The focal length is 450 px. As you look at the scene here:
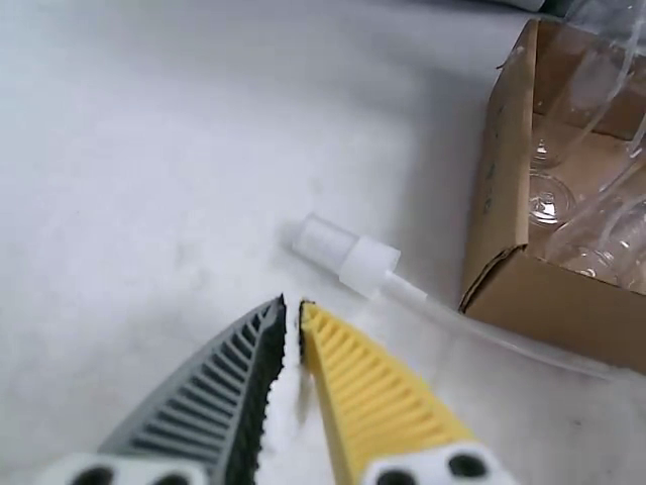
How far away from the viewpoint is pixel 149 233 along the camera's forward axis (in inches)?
7.98

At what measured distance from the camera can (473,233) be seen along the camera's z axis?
0.215m

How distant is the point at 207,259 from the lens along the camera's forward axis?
198mm

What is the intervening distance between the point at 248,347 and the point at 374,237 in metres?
0.118

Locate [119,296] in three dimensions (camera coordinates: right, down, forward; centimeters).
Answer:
(-8.2, 2.1, 18.3)

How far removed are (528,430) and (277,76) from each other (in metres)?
0.236

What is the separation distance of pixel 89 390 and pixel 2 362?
0.110 ft

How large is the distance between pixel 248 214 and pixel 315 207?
0.033 m

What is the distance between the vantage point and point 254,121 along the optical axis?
0.846 ft

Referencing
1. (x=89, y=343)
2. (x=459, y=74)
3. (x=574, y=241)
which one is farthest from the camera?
(x=459, y=74)

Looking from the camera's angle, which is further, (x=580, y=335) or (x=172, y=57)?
(x=172, y=57)

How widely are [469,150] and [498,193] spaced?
0.245 feet

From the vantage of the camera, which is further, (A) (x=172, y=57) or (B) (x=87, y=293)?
(A) (x=172, y=57)

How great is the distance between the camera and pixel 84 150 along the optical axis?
228mm

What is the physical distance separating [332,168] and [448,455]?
0.183m

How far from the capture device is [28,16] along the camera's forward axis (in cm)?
29.6

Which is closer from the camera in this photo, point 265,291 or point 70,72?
point 265,291

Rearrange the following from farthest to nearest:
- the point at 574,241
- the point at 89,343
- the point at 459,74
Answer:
the point at 459,74 > the point at 574,241 > the point at 89,343

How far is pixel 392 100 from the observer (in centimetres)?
28.6

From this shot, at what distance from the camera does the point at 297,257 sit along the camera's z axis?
205 millimetres

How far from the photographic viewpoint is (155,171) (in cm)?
22.6

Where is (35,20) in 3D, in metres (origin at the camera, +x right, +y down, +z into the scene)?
(-0.187, -0.144, 0.294)

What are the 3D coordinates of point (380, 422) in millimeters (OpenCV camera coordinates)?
(11, 35, 88)
